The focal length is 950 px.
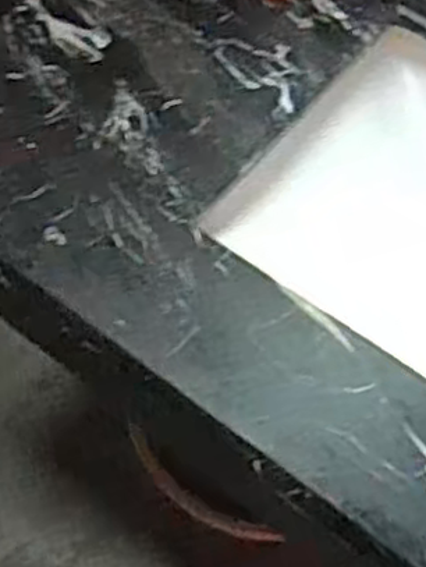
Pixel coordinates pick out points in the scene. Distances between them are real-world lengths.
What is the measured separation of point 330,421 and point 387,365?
0.190ft

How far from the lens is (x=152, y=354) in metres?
0.651

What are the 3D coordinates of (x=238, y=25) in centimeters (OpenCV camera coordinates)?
(2.2, -22.3, 80.5)

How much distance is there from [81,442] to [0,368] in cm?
18.2

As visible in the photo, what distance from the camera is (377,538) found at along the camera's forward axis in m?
0.592

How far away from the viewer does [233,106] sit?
762 millimetres

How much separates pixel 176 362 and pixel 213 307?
5.0 centimetres

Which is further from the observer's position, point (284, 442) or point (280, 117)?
point (280, 117)

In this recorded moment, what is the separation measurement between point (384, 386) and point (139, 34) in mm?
372

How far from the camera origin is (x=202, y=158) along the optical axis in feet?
2.419

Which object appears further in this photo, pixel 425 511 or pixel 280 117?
pixel 280 117

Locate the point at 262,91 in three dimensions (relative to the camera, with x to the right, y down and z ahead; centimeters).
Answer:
(4.1, -15.8, 76.8)

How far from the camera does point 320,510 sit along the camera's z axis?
614 mm

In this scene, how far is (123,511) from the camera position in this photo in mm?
1320

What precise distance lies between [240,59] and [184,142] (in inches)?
3.99

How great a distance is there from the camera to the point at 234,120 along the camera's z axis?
0.756 m

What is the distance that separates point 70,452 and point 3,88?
699 millimetres

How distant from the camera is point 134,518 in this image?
131.7 centimetres

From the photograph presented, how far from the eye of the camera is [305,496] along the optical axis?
24.30 inches

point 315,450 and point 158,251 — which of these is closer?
point 315,450

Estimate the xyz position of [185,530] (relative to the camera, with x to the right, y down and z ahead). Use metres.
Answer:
(-0.036, 0.329, 1.305)
